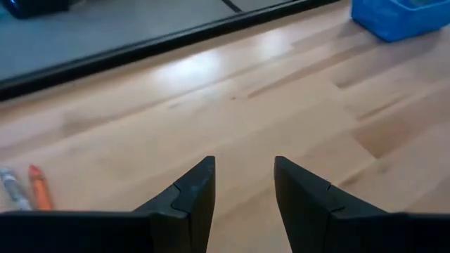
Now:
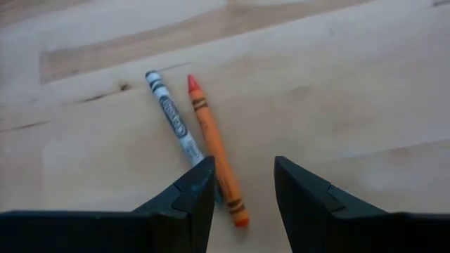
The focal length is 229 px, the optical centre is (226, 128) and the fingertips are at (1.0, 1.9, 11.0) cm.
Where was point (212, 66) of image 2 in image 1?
[48, 156]
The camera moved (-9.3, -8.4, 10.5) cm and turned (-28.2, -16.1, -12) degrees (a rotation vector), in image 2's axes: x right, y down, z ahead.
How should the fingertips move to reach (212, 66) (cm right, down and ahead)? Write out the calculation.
In image 1: (48, 156)
Lens distortion: small
Corrected for the turn = (48, 156) rotated by (28.2, 16.1, 12) degrees = (133, 14)
Parallax in x = 133 - 212 = -79 px
Pixels from centre = 133 - 226 = -93 px
Depth = (focal length × move right - pixels from centre × move ahead) / parallax = (229 × (-9.3) - (-93) × 10.5) / (-79) = (-2129.7 - (-976.5)) / (-79) = -1153.2 / (-79) = 14.6 cm
Right of the camera = (x - centre x) × depth / focal length = (212 - 226) × 14.6 / 229 = -0.9 cm
Down from the camera = (y - centre y) × depth / focal length = (66 - 128) × 14.6 / 229 = -4.0 cm
Offset = (right, down, depth) - fingertips = (-0.9, -4.0, 14.6) - (1.0, 1.9, 11.0) = (-1.9, -5.9, 3.6) cm
Between the fingers? no
